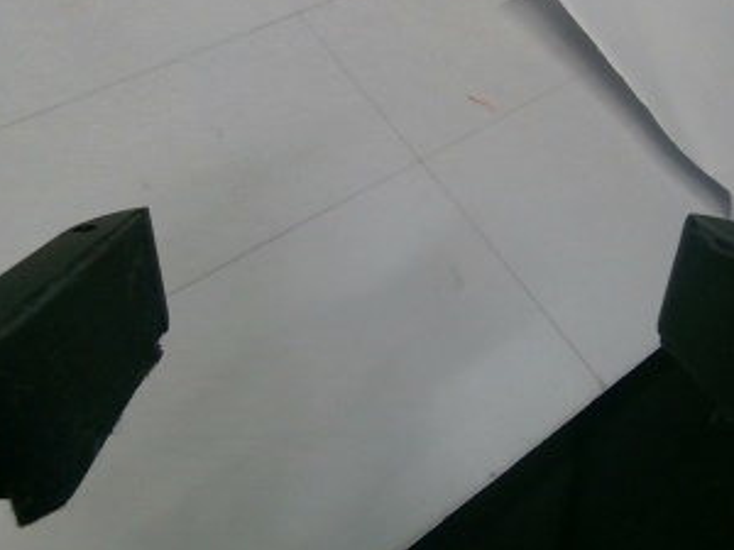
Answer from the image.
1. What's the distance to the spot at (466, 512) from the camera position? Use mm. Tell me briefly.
Measured from the camera, the spot at (466, 512) is 160 mm away.
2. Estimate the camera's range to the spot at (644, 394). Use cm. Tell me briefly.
The depth of the spot at (644, 394) is 18.2 cm.
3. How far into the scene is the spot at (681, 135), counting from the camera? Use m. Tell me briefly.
The camera is separated from the spot at (681, 135) by 0.224 m.
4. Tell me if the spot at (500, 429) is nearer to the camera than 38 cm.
Yep.
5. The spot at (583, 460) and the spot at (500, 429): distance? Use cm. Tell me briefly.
The Euclidean distance from the spot at (583, 460) to the spot at (500, 429) measures 2.9 cm.
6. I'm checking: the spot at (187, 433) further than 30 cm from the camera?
Nope.
